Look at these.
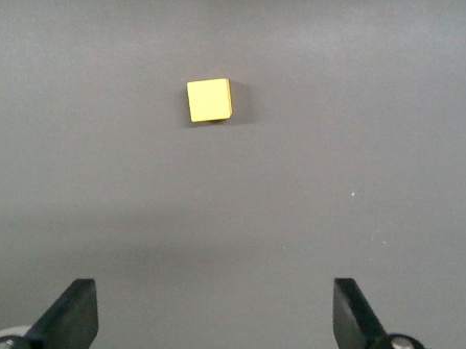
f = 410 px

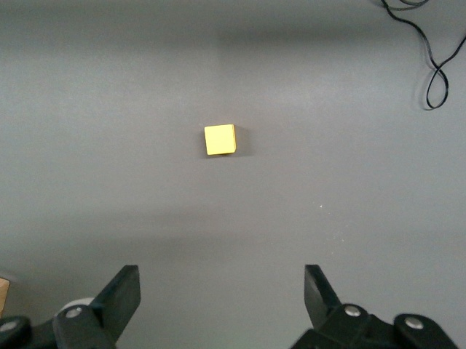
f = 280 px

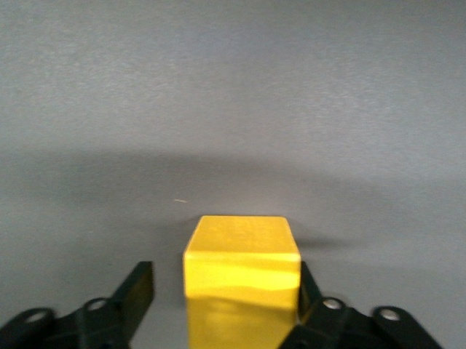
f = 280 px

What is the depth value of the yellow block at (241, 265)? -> 11.6cm
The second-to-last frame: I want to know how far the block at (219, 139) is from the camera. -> 50.1cm
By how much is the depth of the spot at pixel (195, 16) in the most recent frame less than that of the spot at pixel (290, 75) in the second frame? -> 37.7cm
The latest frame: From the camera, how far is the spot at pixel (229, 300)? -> 11.9cm
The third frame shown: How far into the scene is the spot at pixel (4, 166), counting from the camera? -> 16.2cm
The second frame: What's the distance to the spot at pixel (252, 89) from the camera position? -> 53.1cm
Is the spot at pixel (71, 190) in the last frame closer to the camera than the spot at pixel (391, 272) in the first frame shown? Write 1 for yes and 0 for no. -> 1
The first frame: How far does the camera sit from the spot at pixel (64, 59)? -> 55.1cm
